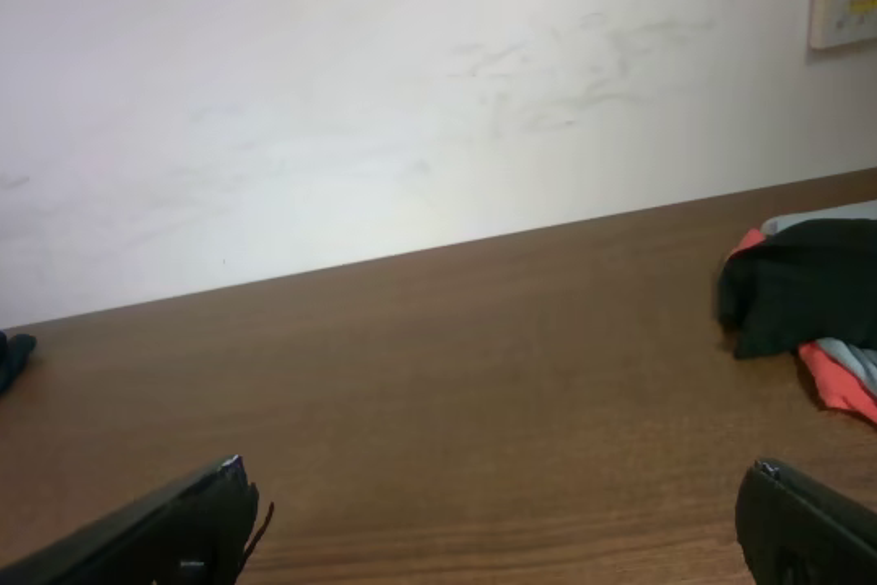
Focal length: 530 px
Where's the red garment @ <845, 395> relative to the claw, left or right? Reply in plain English. The side of the gripper that the red garment @ <845, 395> is on is the right.
Compute the distance along the gripper's forward axis from the finger tips to the red garment @ <845, 395>. (Unit: mm) No need to be exact. Reply in plain English. Along where the gripper points, the separation between its tips and the red garment @ <845, 395> is 180 millimeters.
